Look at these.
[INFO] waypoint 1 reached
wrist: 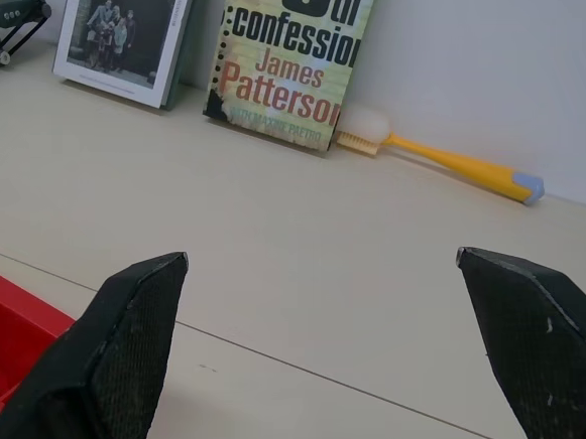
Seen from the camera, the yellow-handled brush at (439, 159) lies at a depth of 55.6 cm.
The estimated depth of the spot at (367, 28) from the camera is 52.7 cm.
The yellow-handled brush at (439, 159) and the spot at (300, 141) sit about 19.9 cm from each other.
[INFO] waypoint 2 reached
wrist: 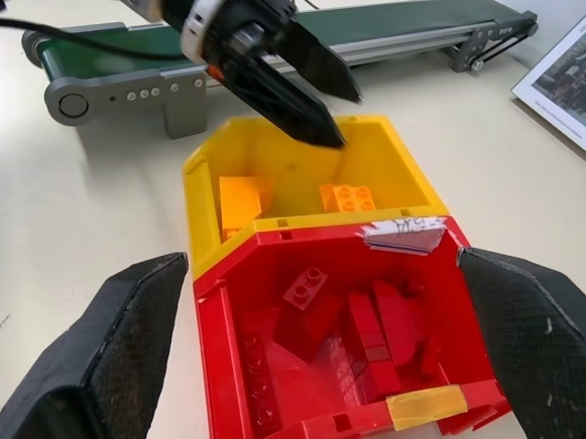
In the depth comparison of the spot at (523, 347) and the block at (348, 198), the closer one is the spot at (523, 347).
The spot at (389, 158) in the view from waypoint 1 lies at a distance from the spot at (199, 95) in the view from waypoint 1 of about 29.5 cm.
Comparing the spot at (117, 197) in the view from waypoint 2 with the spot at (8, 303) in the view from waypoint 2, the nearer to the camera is the spot at (8, 303) in the view from waypoint 2.
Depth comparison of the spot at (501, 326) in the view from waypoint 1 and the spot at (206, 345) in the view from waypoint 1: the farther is the spot at (206, 345) in the view from waypoint 1.
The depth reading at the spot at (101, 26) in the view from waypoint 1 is 50.2 cm.
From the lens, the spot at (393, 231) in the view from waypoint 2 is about 24.7 cm away.
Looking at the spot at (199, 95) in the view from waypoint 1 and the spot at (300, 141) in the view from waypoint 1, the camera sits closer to the spot at (300, 141) in the view from waypoint 1.
